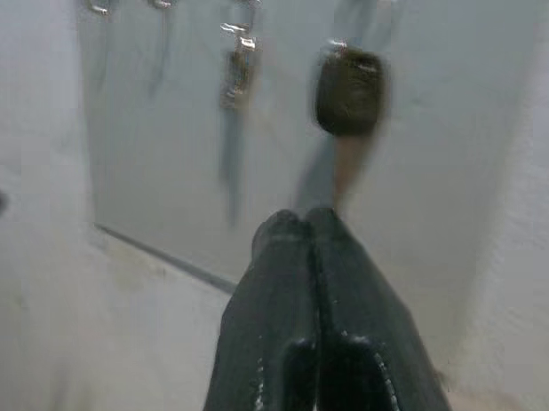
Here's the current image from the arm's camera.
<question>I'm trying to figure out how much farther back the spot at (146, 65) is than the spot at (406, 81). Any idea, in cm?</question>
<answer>8.8 cm.</answer>
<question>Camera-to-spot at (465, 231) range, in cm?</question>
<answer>15.2 cm.</answer>
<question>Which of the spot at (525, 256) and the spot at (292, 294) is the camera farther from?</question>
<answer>The spot at (525, 256).</answer>
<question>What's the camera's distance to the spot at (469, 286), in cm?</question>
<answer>15.7 cm.</answer>
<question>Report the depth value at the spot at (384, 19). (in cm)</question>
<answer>14.8 cm.</answer>
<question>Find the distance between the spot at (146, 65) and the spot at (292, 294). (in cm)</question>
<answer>22.2 cm.</answer>
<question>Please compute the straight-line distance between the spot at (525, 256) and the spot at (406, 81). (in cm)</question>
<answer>8.6 cm.</answer>
